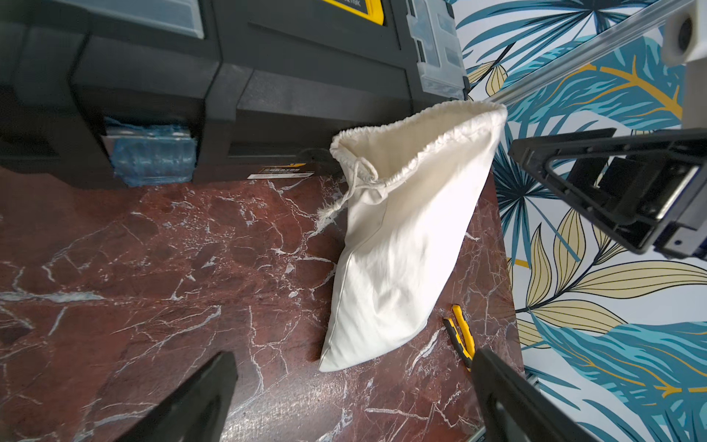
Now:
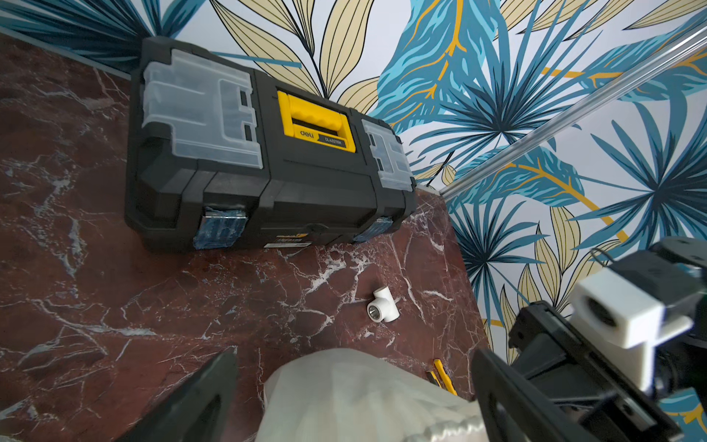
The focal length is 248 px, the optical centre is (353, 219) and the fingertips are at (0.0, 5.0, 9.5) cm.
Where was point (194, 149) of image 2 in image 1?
out of view
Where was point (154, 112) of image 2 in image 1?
out of view
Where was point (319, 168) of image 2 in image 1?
[318, 48]
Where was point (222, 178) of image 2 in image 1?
[109, 51]
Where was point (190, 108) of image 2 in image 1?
out of view
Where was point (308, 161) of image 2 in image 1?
[296, 33]
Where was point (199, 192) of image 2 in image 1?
[59, 83]
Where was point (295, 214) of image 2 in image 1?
[283, 133]
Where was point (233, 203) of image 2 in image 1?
[159, 112]
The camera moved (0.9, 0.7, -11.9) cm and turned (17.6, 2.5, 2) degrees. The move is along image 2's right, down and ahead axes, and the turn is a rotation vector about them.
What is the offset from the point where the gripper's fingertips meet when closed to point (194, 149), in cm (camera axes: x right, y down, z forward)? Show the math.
In image 1: out of view, so can't triangulate
Depth ≈ 23.3 cm
Right of the camera ≈ -15.0 cm
Down from the camera ≈ -6.2 cm
From the fingertips = (right, down, depth) - fingertips = (-15.0, -6.2, 23.3) - (0.0, 5.0, 9.5) = (-15.0, -11.2, 13.8) cm
Between the fingers? no
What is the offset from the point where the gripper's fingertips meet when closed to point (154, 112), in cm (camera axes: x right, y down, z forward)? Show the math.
In image 1: out of view, so can't triangulate
Depth ≈ 22.4 cm
Right of the camera ≈ -18.0 cm
Down from the camera ≈ -9.1 cm
From the fingertips = (right, down, depth) - fingertips = (-18.0, -9.1, 22.4) - (0.0, 5.0, 9.5) = (-18.0, -14.1, 12.9) cm
Between the fingers? no
